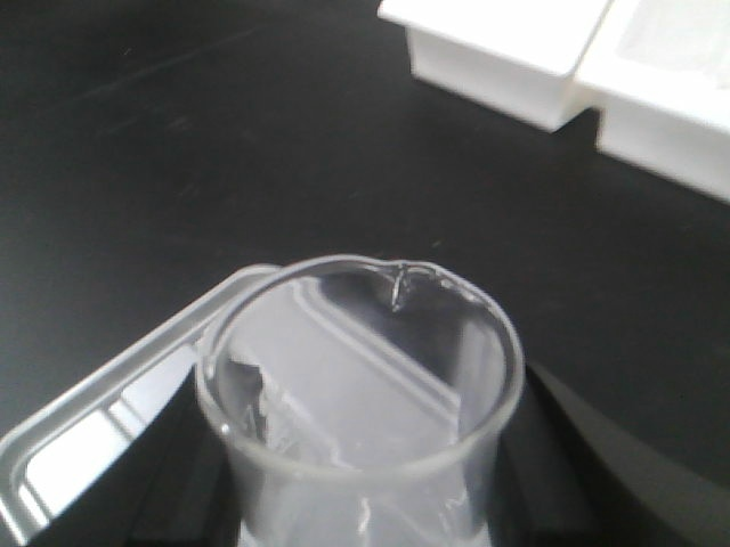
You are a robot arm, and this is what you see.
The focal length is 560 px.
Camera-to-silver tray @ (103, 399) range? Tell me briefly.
Roughly 24 cm.
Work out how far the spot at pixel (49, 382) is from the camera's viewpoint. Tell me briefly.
26 cm.
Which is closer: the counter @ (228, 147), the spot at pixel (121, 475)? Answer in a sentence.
I'd say the spot at pixel (121, 475).
